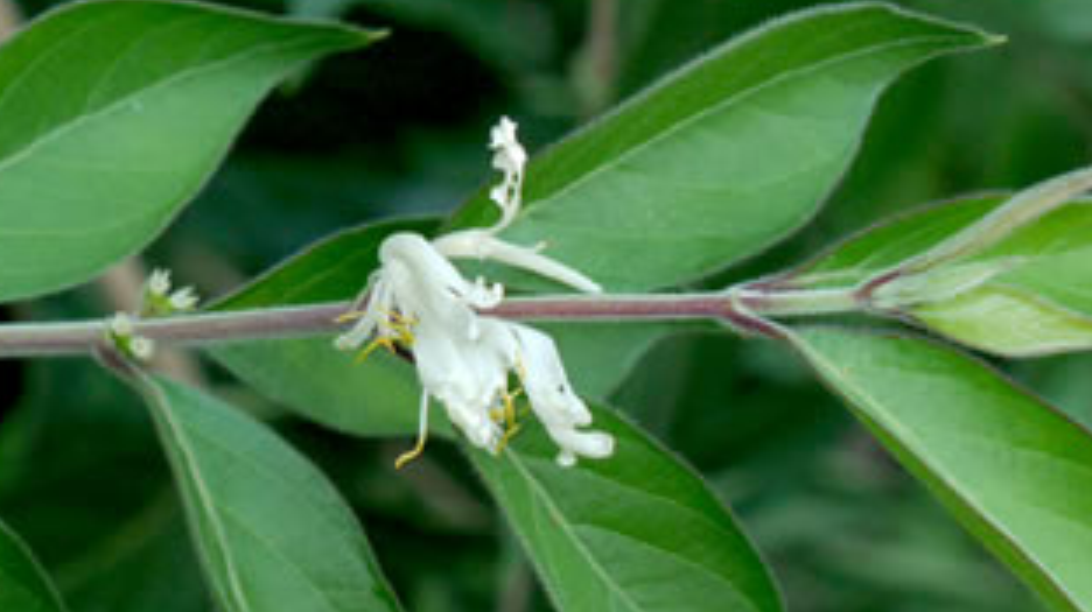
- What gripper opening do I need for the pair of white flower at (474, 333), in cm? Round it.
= 2
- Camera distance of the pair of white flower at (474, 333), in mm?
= 211
